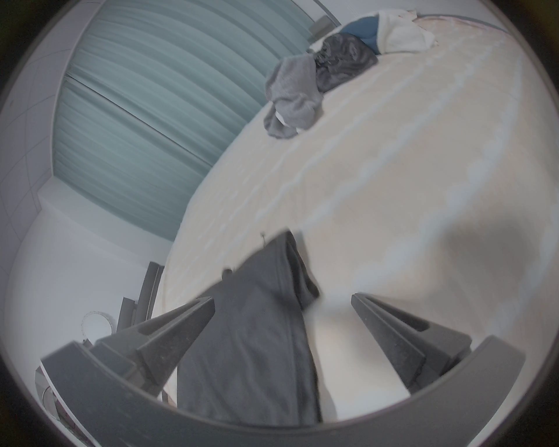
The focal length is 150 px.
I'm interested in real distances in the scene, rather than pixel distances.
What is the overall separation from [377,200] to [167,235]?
8.877ft

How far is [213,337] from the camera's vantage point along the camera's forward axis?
0.15 metres

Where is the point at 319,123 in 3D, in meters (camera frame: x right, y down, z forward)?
(0.068, -0.170, 0.223)

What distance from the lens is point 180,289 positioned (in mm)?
374

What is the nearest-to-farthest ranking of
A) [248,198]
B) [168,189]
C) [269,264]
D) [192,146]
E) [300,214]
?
[269,264], [300,214], [248,198], [192,146], [168,189]

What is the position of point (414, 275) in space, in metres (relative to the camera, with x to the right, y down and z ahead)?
(0.081, 0.031, 0.069)

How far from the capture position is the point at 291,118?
9.17 inches

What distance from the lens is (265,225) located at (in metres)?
0.20

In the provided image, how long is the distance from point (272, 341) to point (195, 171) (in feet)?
5.70

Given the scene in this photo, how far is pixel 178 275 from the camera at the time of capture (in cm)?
44.7

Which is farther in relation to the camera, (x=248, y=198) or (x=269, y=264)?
(x=248, y=198)

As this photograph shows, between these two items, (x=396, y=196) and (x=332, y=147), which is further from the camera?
(x=332, y=147)

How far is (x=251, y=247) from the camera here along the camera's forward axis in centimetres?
20.2

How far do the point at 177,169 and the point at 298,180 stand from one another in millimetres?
1718

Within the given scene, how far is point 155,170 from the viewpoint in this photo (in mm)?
1329

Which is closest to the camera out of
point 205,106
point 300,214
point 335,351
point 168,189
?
point 335,351

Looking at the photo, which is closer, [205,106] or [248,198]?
[248,198]

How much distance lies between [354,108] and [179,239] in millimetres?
950

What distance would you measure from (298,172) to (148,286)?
2.51 meters

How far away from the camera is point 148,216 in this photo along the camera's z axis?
1.74 m

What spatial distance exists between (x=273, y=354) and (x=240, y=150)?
0.67 m

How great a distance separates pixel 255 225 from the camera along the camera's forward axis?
0.720 feet

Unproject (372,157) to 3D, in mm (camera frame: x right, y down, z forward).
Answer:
(90, -64, 124)
